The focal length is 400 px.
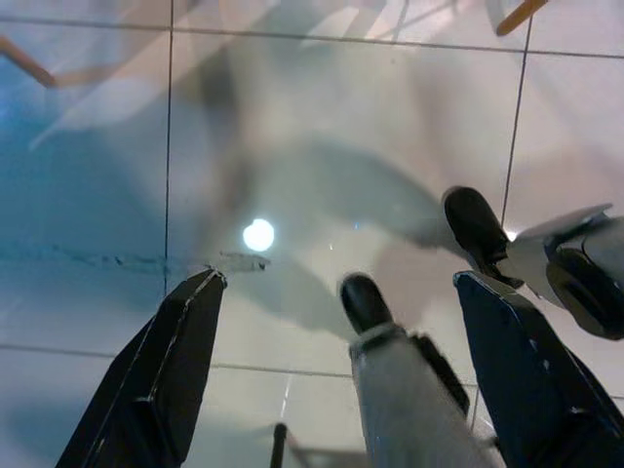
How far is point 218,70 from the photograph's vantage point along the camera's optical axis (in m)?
0.620

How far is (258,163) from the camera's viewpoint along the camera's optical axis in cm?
63.5

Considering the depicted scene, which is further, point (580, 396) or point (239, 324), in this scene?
point (239, 324)

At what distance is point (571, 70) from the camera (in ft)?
2.044

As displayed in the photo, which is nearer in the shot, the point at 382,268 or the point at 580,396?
the point at 580,396

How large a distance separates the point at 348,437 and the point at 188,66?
68.6cm

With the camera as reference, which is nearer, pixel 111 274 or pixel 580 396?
pixel 580 396

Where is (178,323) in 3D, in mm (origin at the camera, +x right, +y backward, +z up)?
(-28, -81, -18)

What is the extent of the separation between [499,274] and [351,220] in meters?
0.236

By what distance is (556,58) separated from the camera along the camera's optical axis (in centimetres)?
61.8

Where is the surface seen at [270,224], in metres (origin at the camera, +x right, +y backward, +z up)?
(-0.073, -0.649, 0.013)

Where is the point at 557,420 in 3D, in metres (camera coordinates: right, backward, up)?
(0.042, -0.069, -0.033)

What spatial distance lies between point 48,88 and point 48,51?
0.054 meters

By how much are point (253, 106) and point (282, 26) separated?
4.99 inches

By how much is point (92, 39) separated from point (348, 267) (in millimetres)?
534

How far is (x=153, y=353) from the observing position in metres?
0.075

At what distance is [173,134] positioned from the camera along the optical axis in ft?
2.088

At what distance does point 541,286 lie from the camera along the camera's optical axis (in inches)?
17.09

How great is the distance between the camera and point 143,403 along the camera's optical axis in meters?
0.067

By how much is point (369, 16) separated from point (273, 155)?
0.256m

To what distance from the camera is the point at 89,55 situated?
613 millimetres
